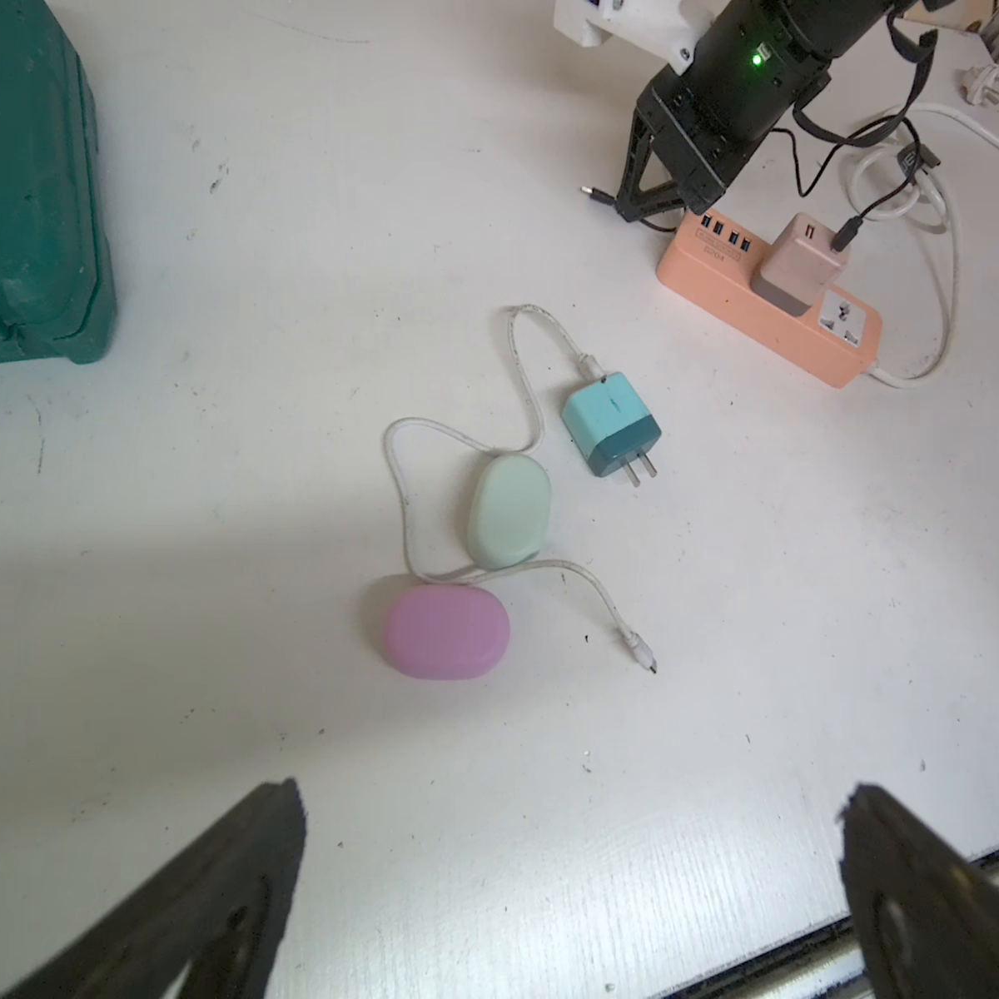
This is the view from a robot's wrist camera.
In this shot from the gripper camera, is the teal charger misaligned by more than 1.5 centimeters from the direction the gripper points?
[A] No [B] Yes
B
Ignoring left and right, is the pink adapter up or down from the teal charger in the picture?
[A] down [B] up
B
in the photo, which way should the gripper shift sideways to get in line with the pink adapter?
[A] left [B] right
B
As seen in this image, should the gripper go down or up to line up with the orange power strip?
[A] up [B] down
A
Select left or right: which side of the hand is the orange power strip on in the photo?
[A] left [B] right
B
